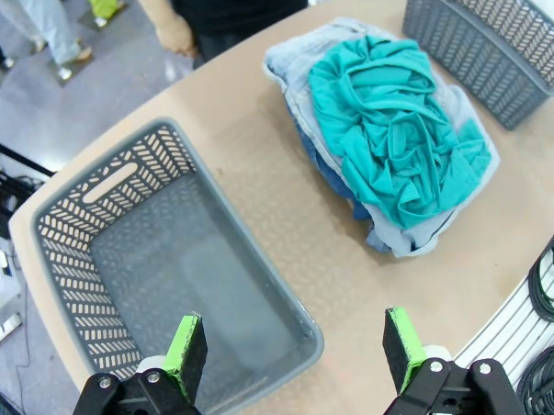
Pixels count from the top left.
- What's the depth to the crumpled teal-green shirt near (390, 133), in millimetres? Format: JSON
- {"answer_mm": 316}
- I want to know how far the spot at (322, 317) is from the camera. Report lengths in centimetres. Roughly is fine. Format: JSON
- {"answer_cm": 40}
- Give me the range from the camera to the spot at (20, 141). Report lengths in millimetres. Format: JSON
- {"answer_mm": 1564}
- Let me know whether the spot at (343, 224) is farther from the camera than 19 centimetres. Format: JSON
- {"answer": true}
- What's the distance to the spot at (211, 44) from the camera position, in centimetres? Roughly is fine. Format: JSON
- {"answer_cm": 71}
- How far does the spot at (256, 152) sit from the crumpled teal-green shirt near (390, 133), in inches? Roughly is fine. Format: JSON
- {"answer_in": 8}
